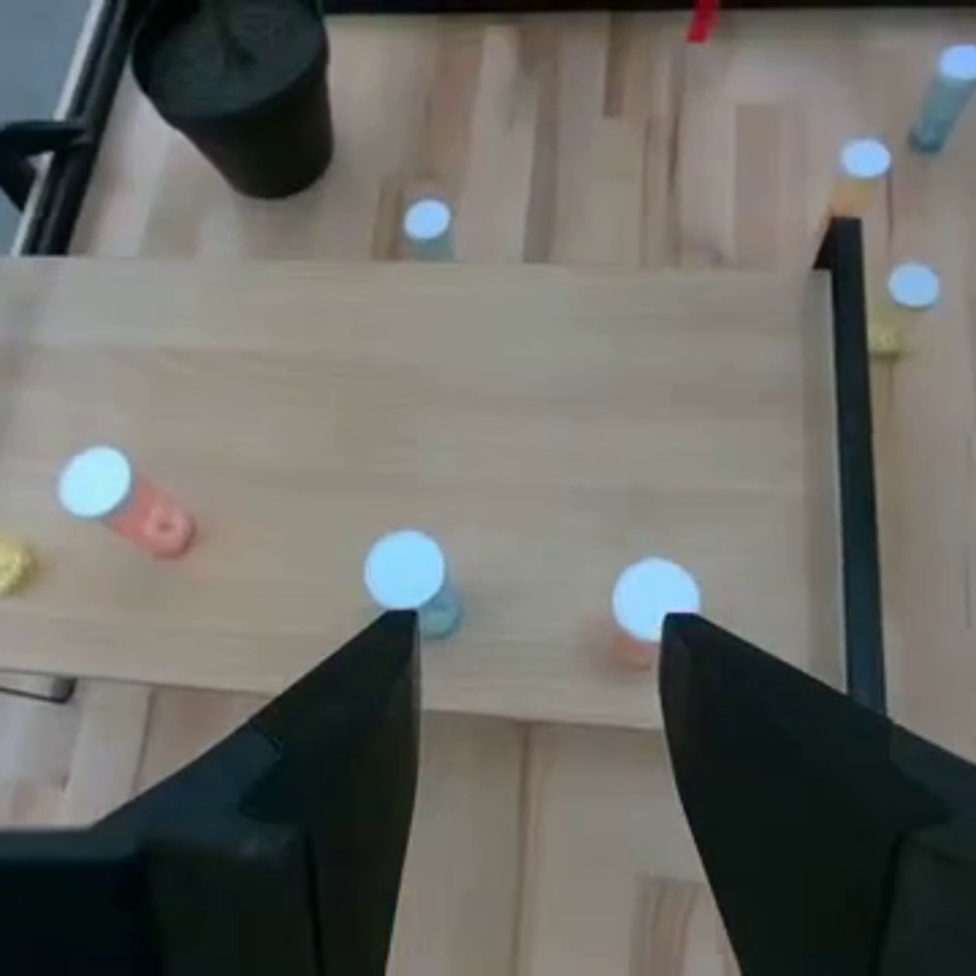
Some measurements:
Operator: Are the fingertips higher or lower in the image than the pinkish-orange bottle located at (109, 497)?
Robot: The fingertips are lower in the image.
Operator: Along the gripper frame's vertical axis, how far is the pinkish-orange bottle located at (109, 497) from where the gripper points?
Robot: In the gripper frame, the vertical correction needed to align with the pinkish-orange bottle located at (109, 497) is 0.049 m down.
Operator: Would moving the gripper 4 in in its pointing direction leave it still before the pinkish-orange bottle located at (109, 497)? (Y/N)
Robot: Y
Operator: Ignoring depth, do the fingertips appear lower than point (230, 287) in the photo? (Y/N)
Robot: Y.
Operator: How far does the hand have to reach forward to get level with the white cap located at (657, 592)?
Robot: The white cap located at (657, 592) is 0.149 m ahead.
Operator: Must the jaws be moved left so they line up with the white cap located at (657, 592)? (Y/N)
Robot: N
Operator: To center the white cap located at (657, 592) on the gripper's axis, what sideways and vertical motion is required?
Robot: The alignment correction needed for the white cap located at (657, 592) in the gripper's frame is 0.049 m right and 0.065 m down.
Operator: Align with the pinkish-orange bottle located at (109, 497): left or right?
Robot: Left for the pinkish-orange bottle located at (109, 497).
